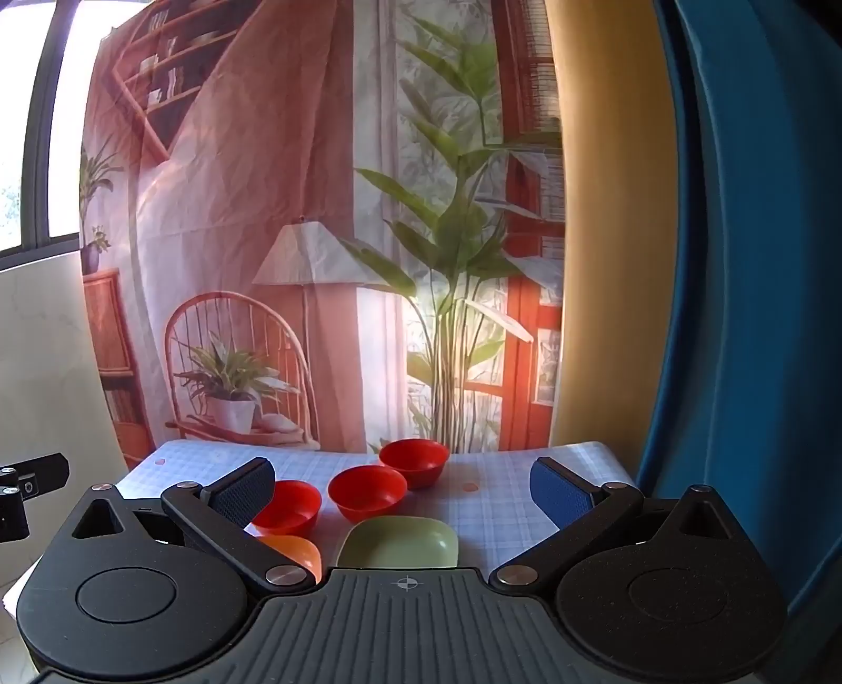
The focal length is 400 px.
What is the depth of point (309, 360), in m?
0.823
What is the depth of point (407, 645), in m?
0.043
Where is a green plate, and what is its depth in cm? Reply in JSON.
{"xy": [387, 542], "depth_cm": 51.1}
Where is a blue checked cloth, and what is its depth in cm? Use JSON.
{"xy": [480, 495], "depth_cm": 62.0}
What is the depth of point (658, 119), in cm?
57.4
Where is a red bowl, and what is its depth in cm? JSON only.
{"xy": [363, 492], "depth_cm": 61.2}
